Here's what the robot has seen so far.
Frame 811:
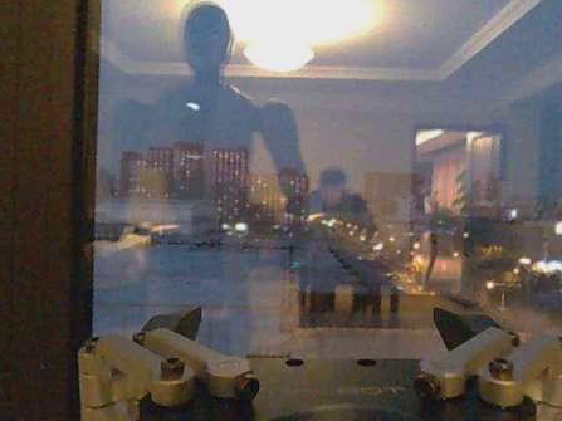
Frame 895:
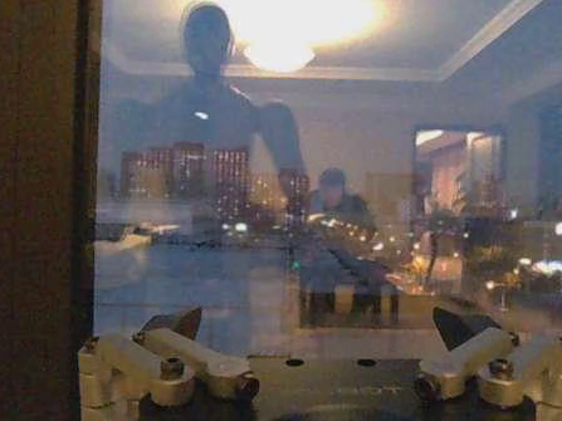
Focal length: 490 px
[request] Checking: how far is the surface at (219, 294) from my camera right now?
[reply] 53.3 centimetres
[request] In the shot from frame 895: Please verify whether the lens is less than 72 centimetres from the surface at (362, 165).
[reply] Yep
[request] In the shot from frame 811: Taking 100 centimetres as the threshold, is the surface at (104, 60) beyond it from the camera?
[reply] Nope
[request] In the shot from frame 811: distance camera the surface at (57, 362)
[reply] 50.2 centimetres
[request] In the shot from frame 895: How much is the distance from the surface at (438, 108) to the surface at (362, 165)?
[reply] 10.6 centimetres
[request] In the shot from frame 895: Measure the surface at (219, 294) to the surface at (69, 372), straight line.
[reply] 16.6 centimetres
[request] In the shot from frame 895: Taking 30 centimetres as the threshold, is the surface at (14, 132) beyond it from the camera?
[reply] Yep
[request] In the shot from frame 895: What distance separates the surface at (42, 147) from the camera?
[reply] 49.7 centimetres
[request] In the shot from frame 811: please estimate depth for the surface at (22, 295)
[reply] 49.8 centimetres
